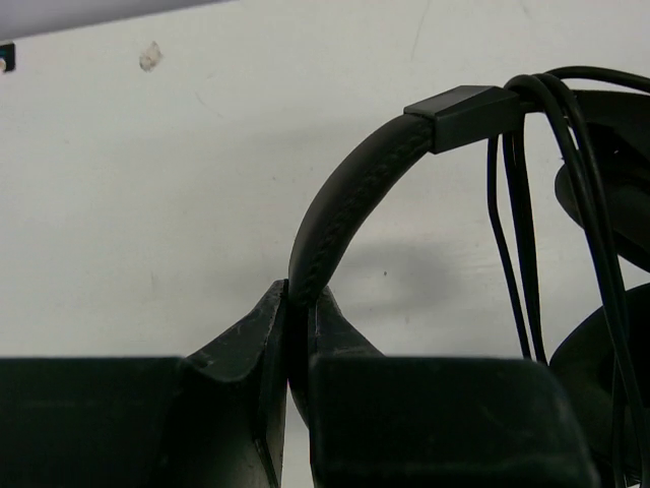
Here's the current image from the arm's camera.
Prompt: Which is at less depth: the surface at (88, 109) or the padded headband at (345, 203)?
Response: padded headband at (345, 203)

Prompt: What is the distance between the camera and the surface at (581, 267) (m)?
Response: 0.345

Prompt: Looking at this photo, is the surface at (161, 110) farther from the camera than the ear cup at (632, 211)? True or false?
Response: true

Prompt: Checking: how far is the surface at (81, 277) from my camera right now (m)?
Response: 0.388

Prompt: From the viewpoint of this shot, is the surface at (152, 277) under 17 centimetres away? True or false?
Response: false

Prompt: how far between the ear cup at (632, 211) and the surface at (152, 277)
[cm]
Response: 36.5

